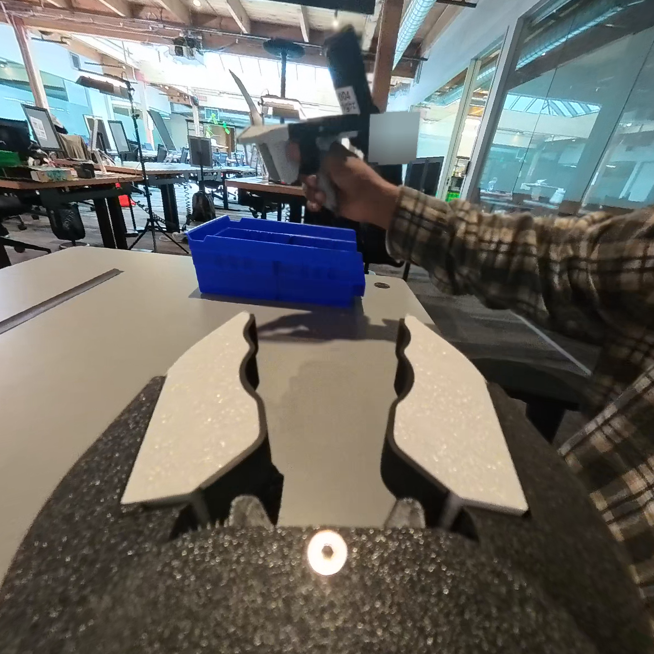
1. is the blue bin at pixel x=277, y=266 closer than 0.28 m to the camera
No
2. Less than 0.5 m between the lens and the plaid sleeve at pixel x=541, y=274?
Yes
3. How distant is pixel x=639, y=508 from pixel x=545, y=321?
The distance is about 0.223 m.
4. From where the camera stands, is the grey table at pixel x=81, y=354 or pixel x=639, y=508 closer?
I'd say pixel x=639, y=508.
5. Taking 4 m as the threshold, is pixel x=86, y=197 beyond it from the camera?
No
